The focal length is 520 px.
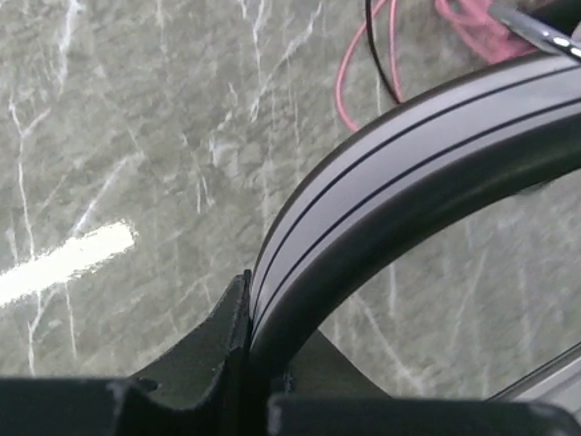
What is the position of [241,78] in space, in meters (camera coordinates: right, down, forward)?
(-0.040, -0.116, 0.438)

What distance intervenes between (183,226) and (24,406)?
1.273 feet

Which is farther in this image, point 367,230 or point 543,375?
point 543,375

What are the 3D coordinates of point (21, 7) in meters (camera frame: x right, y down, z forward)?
(-0.209, -0.164, 0.408)

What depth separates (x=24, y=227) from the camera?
38.9 centimetres

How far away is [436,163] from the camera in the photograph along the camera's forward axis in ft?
0.251

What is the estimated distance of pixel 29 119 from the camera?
399 millimetres

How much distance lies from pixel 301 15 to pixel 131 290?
0.272m

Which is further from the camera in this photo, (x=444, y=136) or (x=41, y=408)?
(x=444, y=136)

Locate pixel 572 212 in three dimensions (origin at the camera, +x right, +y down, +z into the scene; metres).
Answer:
(0.267, -0.005, 0.490)

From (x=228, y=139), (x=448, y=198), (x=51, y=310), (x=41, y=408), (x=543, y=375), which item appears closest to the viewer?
(x=41, y=408)

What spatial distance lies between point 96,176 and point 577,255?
0.433 meters

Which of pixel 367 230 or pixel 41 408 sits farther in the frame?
pixel 367 230

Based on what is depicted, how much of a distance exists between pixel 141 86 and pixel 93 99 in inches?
1.52

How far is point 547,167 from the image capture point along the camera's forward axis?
0.070m

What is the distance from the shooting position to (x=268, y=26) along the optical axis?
44.8cm

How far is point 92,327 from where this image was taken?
1.283 ft

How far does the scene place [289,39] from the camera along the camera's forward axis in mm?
451

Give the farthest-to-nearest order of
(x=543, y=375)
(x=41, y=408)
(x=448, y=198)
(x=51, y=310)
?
(x=543, y=375)
(x=51, y=310)
(x=448, y=198)
(x=41, y=408)

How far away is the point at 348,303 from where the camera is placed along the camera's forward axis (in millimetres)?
435

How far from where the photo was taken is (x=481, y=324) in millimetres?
457

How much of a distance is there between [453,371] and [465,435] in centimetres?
45.3

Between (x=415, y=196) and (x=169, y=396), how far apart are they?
0.142 ft
